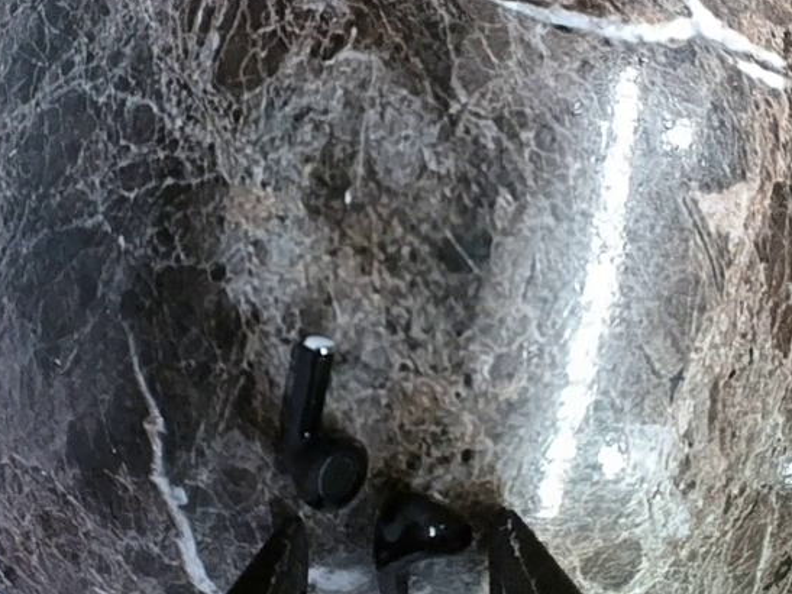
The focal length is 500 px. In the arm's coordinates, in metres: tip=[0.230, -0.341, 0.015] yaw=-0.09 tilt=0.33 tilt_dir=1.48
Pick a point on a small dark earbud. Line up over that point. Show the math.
Small dark earbud: at (329, 467)
Where the gripper would land: (401, 536)
Offset right in the image ~ -0.014 m
Offset up in the image ~ 0.019 m
Image right, in the arm's axes = (cos(yaw), sin(yaw)) = (cos(-0.09), sin(-0.09)) = (0.996, -0.090)
Image up, in the arm's axes = (-sin(yaw), cos(yaw)) = (0.090, 0.996)
Move = offset right * image right + offset up * image up = -0.014 * (0.996, -0.090) + 0.019 * (0.090, 0.996) = (-0.012, 0.020) m
Goal = tip + move = (0.230, -0.341) + (-0.012, 0.020) = (0.218, -0.321) m
Distance to move = sqrt((-0.012)**2 + 0.020**2) = 0.023 m
Lined up to begin with (within 0.02 m)? 0.023 >= 0.02, so no
